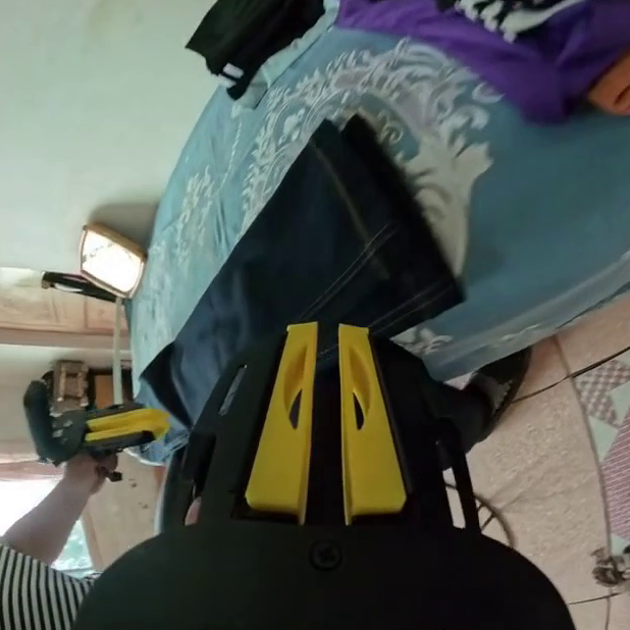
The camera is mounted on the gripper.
[request] What is the depth value of the spot at pixel <421, 213>? A rough figure will do. Answer in a sentence.
[reply] Its depth is about 20 cm.
[request] If I drew a straight line from the spot at pixel <270, 327> to the spot at pixel <274, 555>, how long would it be? A rough figure will do. Tell me briefly.
[reply] About 30 cm, straight-line.
[request] How do the spot at pixel <270, 327> and the spot at pixel <105, 224> compare, which is closer to the camera? Answer in a sentence.
[reply] Pretty sure it's the spot at pixel <270, 327>.
[request] How much distance separates the camera from the spot at pixel <552, 154>? A rough figure will do. Answer in a sentence.
[reply] It's 13 cm away.
[request] In this picture, how far from the camera is the spot at pixel <542, 293>? A rough figure will do. Answer in a sentence.
[reply] The camera is 18 cm from the spot at pixel <542, 293>.
[request] please estimate depth for the spot at pixel <259, 110>
A rough figure will do. Answer in a sentence.
[reply] The depth is 49 cm.
